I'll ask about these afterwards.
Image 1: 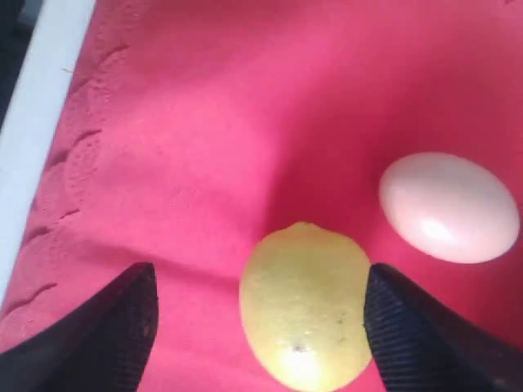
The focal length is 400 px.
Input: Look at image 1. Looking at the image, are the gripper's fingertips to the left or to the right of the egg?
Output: left
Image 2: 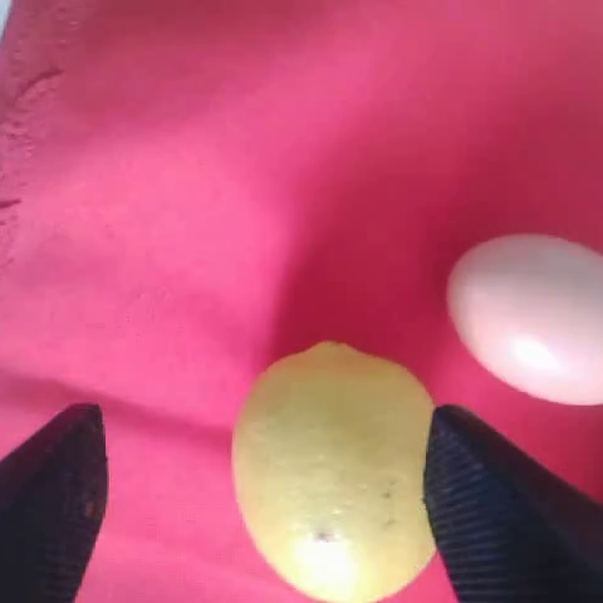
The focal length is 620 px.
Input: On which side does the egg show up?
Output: right
